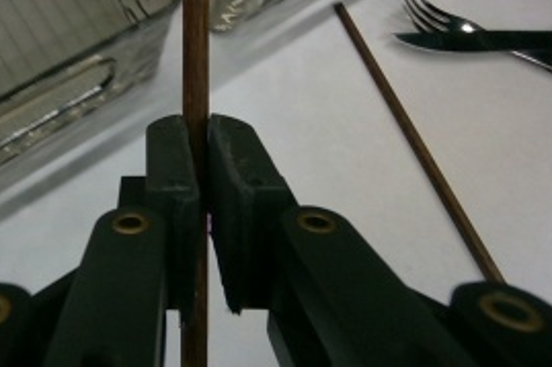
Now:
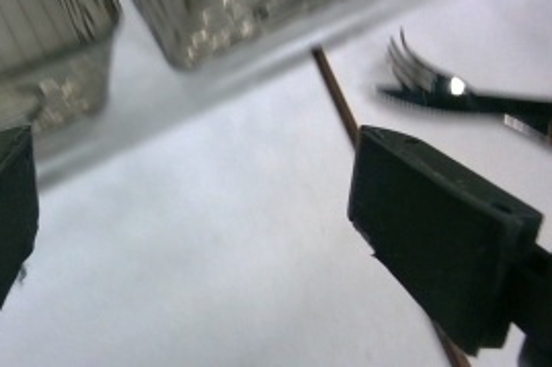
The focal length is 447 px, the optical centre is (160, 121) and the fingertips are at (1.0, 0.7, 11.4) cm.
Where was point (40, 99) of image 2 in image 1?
[110, 72]
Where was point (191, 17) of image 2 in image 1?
out of view
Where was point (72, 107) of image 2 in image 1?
[133, 77]
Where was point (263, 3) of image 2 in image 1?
out of view
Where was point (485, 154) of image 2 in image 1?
[497, 87]
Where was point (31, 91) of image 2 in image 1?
[106, 65]
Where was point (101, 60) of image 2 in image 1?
[162, 33]
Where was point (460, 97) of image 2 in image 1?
[472, 37]
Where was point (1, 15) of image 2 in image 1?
[51, 0]
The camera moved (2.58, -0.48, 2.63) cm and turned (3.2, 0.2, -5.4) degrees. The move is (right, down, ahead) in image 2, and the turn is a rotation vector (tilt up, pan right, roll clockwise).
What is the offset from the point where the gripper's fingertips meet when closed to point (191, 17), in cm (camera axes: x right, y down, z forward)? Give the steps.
Match in image 1: out of view, so can't triangulate
Depth ~ 18.1 cm
Right of the camera = (x - centre x) * depth / focal length = (191 - 160) * 18.1 / 447 = 1.3 cm
Down from the camera = (y - centre y) * depth / focal length = (17 - 121) * 18.1 / 447 = -4.2 cm
From the fingertips = (right, down, depth) - fingertips = (1.3, -4.2, 18.1) - (1.0, 0.7, 11.4) = (0.3, -4.9, 6.7) cm
Would the fingertips close on that exact spot? no
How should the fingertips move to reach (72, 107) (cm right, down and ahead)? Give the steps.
Match in image 1: (133, 77)
Lens distortion: small
Corrected for the turn = (133, 77) rotated by (-3.2, -0.2, 5.4) degrees = (135, 100)
Disparity in x = 135 - 72 = 63 px
Pixels from centre = 135 - 160 = -25 px
Depth = (focal length * move right - pixels from centre * move ahead) / disparity = (447 * 2.58 - (-25) * 2.63) / 63 = (1153.26 - (-65.75)) / 63 = 1219.01 / 63 = 19.3 cm
Right of the camera = (x - centre x) * depth / focal length = (72 - 160) * 19.3 / 447 = -3.8 cm
Down from the camera = (y - centre y) * depth / focal length = (107 - 121) * 19.3 / 447 = -0.6 cm
From the fingertips = (right, down, depth) - fingertips = (-3.8, -0.6, 19.3) - (1.0, 0.7, 11.4) = (-4.8, -1.3, 7.9) cm
Would the fingertips close on that exact spot? no
